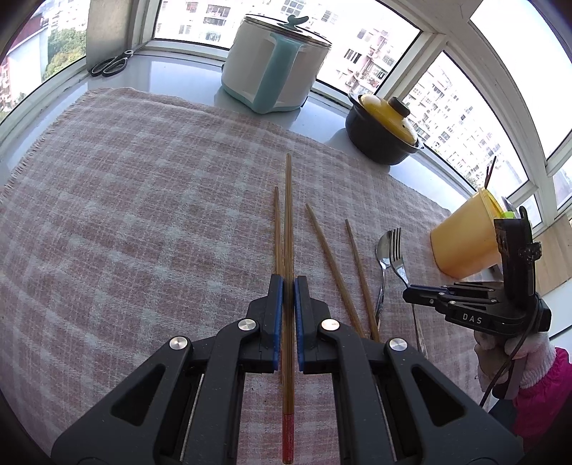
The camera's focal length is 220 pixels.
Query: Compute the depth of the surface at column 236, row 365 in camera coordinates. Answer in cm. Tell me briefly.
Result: Its depth is about 5.9 cm.
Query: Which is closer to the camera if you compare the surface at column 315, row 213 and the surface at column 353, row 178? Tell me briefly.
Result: That's the surface at column 315, row 213.
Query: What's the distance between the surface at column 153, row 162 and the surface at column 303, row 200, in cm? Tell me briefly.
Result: Roughly 18.3 cm.
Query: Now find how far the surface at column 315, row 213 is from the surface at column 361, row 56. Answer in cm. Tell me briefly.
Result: They're about 45.1 cm apart.
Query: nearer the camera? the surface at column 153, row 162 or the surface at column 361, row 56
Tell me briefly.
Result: Should be the surface at column 153, row 162.
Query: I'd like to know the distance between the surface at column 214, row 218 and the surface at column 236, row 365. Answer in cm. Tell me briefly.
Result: Around 16.6 cm, point to point.
